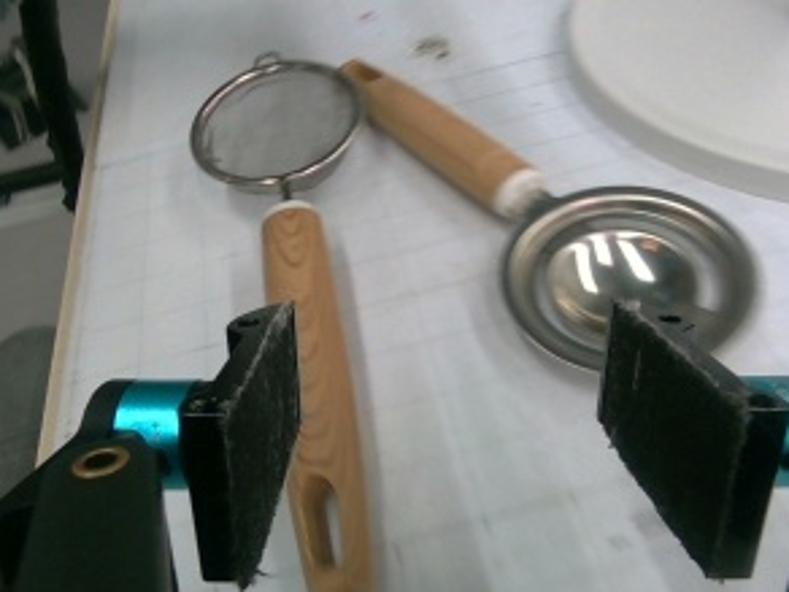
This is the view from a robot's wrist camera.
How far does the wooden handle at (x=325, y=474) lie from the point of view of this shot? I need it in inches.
about 5.7 in
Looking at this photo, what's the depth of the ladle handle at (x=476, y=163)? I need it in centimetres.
about 20.4 cm
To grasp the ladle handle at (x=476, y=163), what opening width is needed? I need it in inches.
about 0.8 in
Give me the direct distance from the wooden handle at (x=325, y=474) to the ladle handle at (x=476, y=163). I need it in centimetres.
about 11.9 cm
